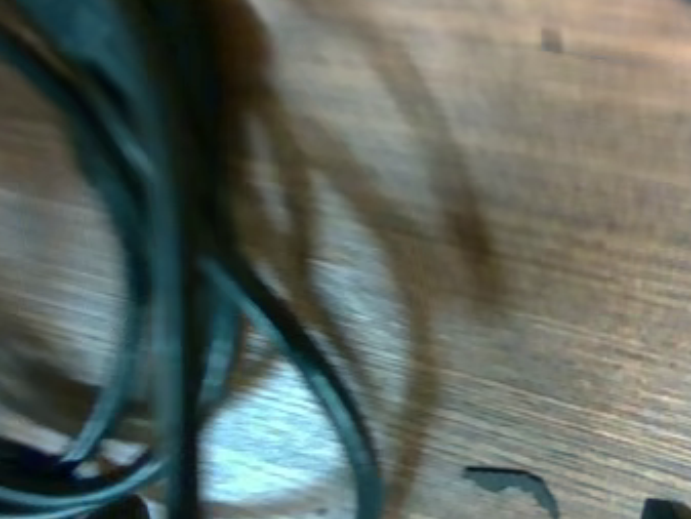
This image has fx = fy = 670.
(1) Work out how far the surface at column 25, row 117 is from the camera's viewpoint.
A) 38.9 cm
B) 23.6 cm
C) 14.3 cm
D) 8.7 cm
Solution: C
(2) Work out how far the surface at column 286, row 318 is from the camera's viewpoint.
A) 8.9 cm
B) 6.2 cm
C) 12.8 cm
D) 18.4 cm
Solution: C
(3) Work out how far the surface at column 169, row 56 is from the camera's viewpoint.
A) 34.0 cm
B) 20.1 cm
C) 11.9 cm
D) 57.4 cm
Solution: C
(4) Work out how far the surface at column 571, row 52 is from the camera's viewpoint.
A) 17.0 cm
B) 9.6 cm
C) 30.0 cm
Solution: B
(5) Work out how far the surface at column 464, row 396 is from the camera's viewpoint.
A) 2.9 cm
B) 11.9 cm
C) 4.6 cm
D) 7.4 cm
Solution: B
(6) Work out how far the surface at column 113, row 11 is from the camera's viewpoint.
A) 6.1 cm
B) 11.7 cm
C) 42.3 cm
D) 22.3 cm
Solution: B
